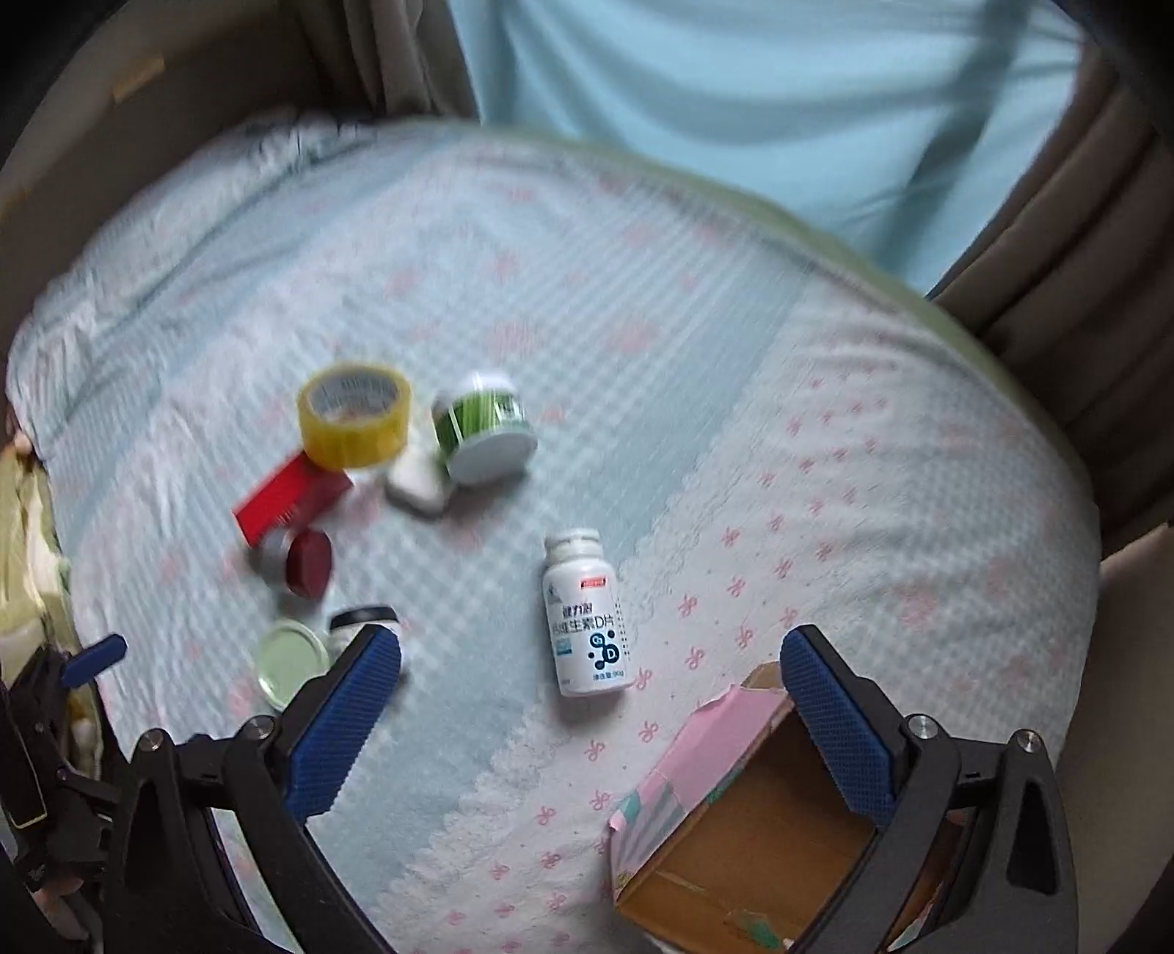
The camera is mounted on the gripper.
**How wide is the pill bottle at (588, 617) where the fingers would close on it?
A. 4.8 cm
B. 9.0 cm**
A

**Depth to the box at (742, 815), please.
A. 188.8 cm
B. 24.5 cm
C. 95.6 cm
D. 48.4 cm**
B

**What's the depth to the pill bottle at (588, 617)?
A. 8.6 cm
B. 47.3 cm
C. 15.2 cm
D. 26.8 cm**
D

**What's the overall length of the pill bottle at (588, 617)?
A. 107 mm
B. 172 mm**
A

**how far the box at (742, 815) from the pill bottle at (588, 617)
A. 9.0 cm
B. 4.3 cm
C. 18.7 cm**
C

